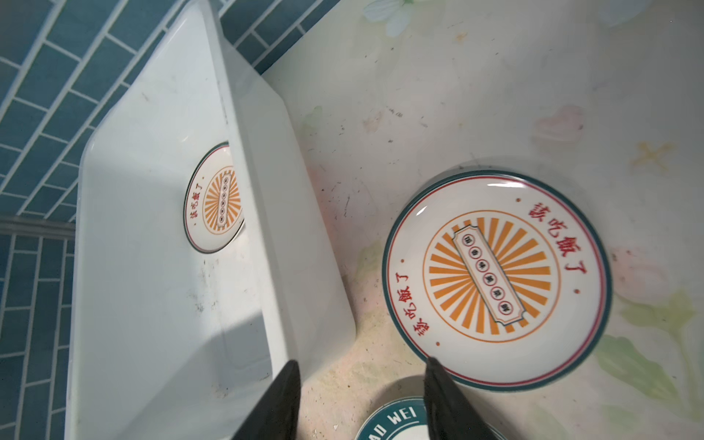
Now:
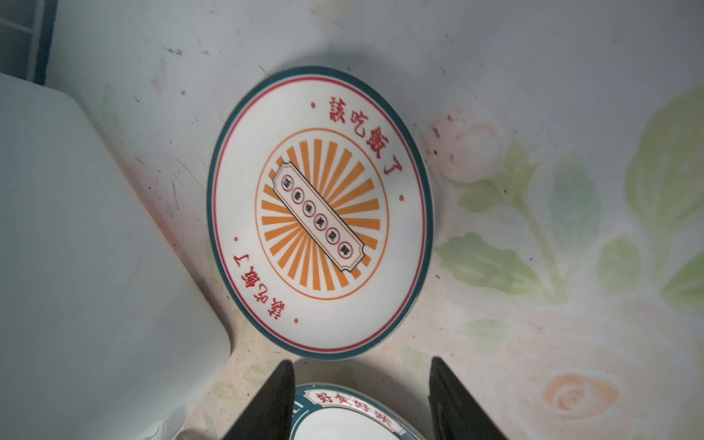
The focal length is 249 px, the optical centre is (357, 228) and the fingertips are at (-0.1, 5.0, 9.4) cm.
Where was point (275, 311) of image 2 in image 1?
[419, 329]
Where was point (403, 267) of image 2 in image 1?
[561, 342]
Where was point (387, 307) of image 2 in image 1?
[533, 367]
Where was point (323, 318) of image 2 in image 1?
[465, 351]
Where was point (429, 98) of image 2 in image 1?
[617, 232]
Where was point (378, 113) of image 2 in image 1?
[580, 228]
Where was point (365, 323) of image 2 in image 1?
[505, 370]
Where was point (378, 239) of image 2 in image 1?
[540, 311]
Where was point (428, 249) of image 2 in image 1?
[595, 340]
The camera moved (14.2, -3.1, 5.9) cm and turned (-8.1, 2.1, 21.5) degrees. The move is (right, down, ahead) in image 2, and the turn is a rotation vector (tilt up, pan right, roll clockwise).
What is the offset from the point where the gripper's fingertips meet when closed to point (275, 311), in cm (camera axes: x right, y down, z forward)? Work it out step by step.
Same point in image 1: (419, 329)
Lens distortion: small
Without the rotation = (419, 329) rotated by (8.1, -2.1, -21.5) degrees = (432, 264)
Disparity in x = 432 - 275 = 157 px
Pixels from centre = 432 - 357 = 75 px
Depth = (focal length × move right - pixels from centre × move ahead) / disparity = (249 × 14.2 - 75 × 5.9) / 157 = (3535.8 - 442.5) / 157 = 3093.3 / 157 = 19.7 cm
Right of the camera ≈ -6.5 cm
Down from the camera ≈ 6.2 cm
Offset = (right, down, depth) - fingertips = (-6.5, 6.2, 19.7) - (-0.1, 5.0, 9.4) = (-6.4, 1.2, 10.3) cm
Between the fingers? no
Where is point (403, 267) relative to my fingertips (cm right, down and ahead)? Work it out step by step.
Same point in image 1: (561, 342)
Lens distortion: small
Without the rotation = (561, 342) rotated by (8.1, -2.1, -21.5) degrees = (560, 226)
Disparity in x = 560 - 403 = 157 px
Pixels from centre = 560 - 357 = 203 px
Depth = (focal length × move right - pixels from centre × move ahead) / disparity = (249 × 14.2 - 203 × 5.9) / 157 = (3535.8 - 1197.7) / 157 = 2338.1 / 157 = 14.9 cm
Right of the camera ≈ 2.8 cm
Down from the camera ≈ 2.1 cm
Offset = (right, down, depth) - fingertips = (2.8, 2.1, 14.9) - (-0.1, 5.0, 9.4) = (2.9, -2.9, 5.5) cm
Between the fingers? no
